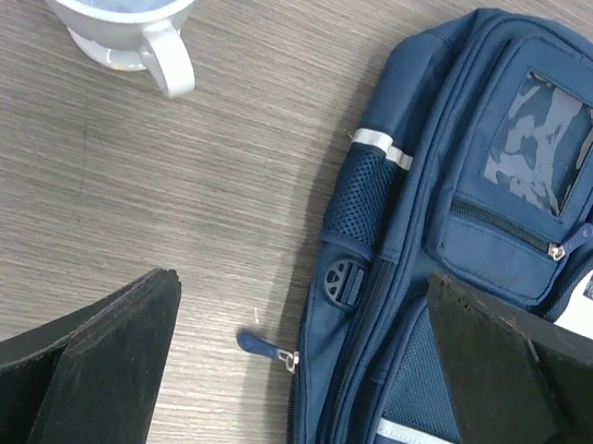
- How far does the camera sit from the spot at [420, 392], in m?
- 0.258 metres.
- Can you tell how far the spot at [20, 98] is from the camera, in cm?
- 24.7 centimetres.
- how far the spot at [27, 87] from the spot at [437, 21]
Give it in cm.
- 29.3 centimetres.
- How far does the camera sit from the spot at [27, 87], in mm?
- 249 millimetres.
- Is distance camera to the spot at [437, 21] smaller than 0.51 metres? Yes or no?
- Yes.
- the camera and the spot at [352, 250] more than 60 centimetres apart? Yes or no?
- No.
